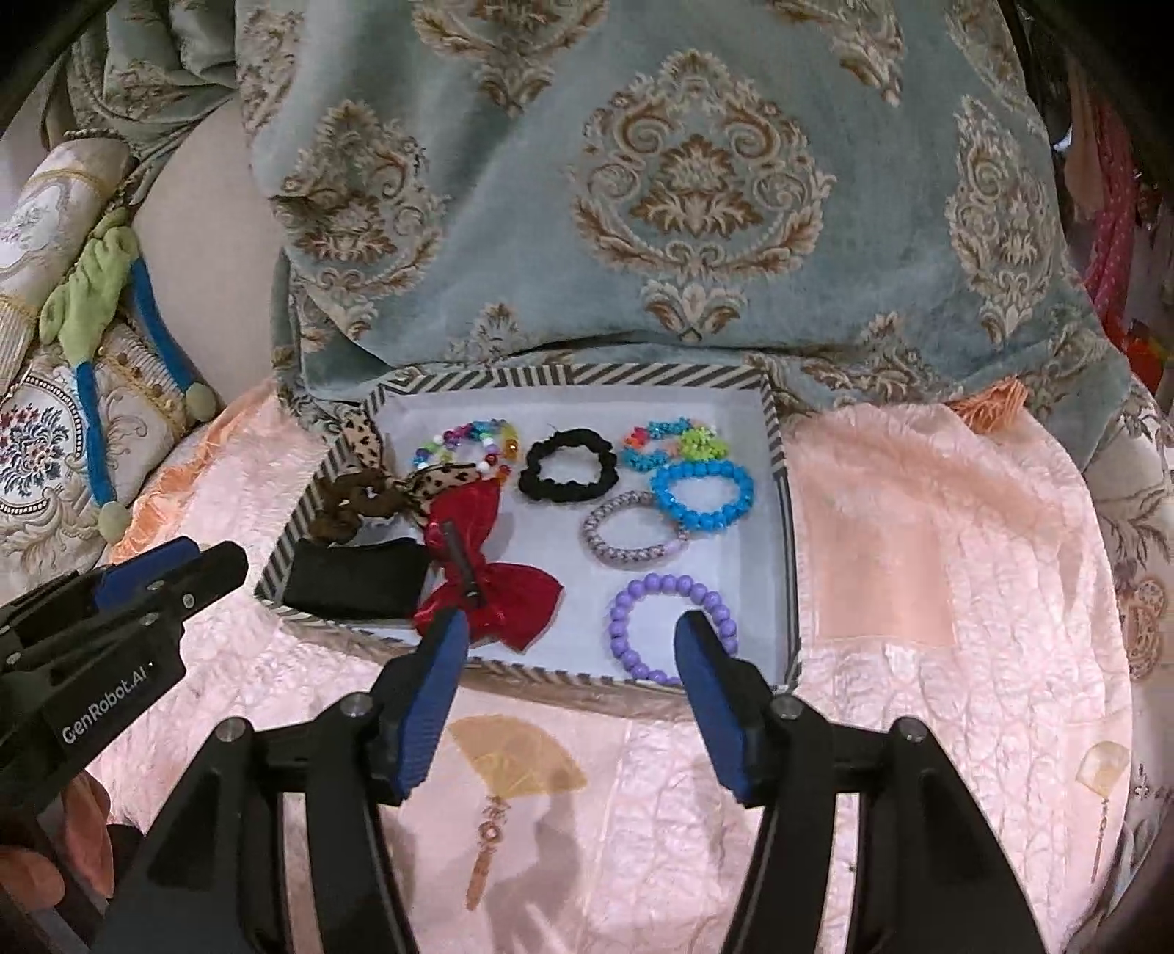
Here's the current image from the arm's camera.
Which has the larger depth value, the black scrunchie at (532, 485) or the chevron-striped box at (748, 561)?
the black scrunchie
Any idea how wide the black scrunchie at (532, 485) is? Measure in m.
0.062 m
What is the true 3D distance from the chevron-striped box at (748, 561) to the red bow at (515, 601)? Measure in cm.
13.3 cm
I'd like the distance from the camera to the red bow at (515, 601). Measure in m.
0.242 m
